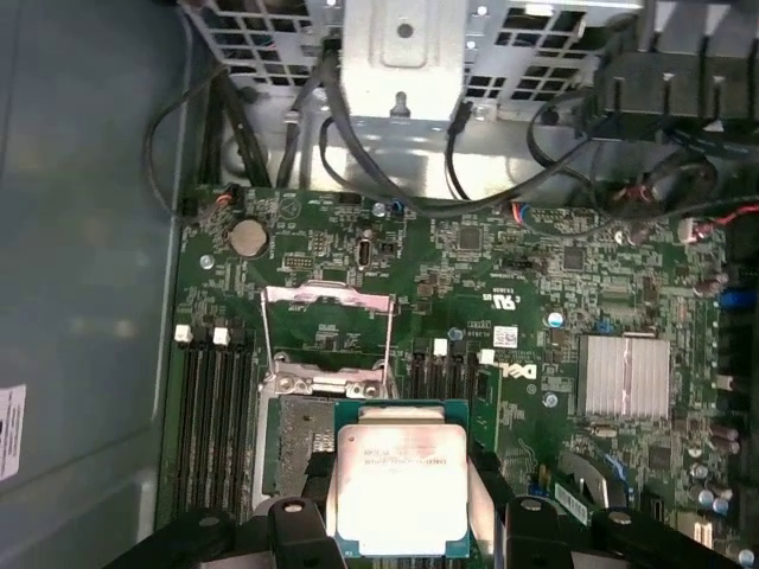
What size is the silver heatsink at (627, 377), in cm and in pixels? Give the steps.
Physical size ~ 4.6 cm
Edge pixels: (580, 375), (669, 379)
Size in the image = sqrt((669 - 580)**2 + (379 - 375)**2) = 89 px
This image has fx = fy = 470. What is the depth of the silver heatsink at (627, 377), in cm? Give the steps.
Distance = focal length * physical size / size in the image = 470 * 4.6 / 89 = 24.3 cm
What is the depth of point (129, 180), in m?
0.214
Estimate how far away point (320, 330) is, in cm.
26.0
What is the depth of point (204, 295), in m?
0.262
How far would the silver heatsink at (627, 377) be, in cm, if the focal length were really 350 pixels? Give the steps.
Distance = focal length * physical size / size in the image = 350 * 4.6 / 89 = 18.1 cm
